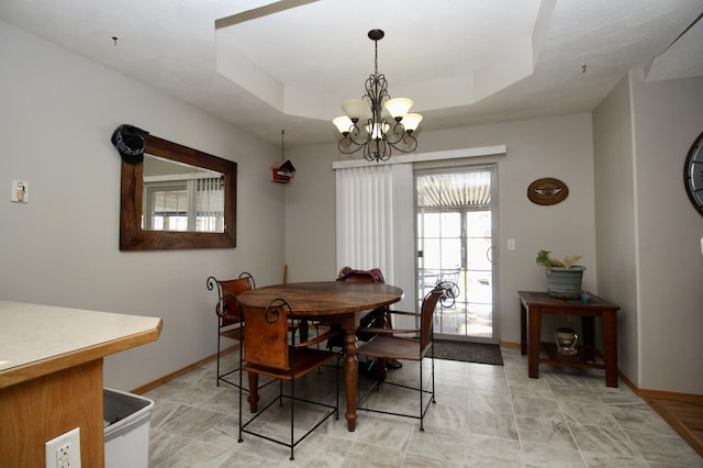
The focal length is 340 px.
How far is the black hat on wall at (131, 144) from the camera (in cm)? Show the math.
Endpoints: (128, 124), (128, 163)
Real size ≈ 29.6 cm
Apparent size = 163 - 124 = 39 px
Distance from the camera = focal length × real size / apparent size = 340 × 29.6 / 39 = 258.1 cm
